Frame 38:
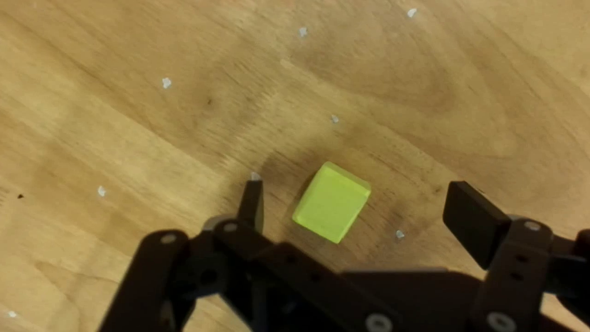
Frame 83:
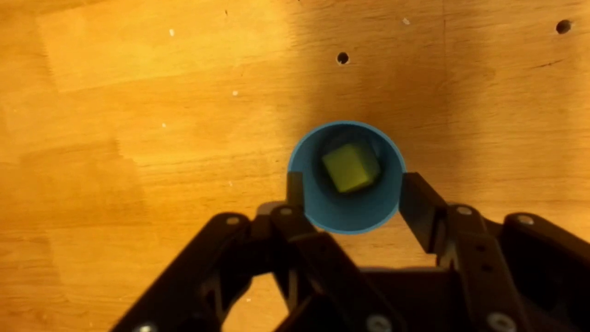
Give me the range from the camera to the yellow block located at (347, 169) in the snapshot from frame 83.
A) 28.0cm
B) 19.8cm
A)
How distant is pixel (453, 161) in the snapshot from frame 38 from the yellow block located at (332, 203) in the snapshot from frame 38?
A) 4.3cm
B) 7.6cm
B)
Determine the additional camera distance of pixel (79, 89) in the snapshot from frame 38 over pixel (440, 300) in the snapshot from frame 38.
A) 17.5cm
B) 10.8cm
B)
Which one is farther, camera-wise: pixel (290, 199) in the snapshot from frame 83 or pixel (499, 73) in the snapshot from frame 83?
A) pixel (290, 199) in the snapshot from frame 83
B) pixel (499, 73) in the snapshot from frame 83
B)
